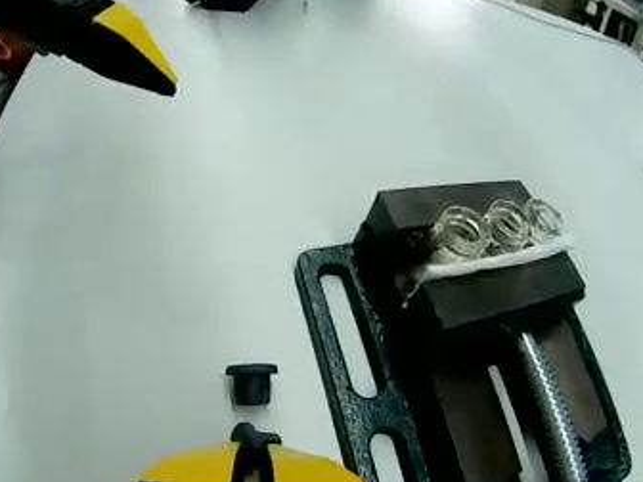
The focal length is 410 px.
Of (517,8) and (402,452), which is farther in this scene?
(517,8)

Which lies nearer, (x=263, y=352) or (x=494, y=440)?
(x=494, y=440)

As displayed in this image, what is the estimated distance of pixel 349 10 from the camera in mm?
403

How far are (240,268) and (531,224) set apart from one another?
0.409 ft

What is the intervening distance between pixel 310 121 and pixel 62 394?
206 millimetres

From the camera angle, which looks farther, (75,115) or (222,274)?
(75,115)

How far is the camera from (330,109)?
0.26 m

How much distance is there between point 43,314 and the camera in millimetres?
142

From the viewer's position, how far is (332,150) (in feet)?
0.77

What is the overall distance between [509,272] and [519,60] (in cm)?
38.4

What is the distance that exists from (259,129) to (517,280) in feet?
0.56

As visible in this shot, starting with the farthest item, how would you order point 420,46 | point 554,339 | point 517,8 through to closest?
point 517,8 → point 420,46 → point 554,339

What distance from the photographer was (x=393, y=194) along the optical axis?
0.16 metres

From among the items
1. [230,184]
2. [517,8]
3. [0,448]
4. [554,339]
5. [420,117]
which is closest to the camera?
[0,448]

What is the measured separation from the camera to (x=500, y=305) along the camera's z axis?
0.13 metres

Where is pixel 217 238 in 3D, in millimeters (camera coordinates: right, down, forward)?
(-48, -1, 182)

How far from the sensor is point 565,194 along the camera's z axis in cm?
25.0

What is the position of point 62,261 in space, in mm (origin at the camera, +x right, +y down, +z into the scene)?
(-119, 9, 160)

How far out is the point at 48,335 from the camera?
0.449ft

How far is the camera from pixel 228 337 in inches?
6.01

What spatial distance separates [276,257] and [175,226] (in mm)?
51

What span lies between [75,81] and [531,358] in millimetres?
339

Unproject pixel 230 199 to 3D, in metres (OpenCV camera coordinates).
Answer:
(-0.045, -0.021, 0.198)
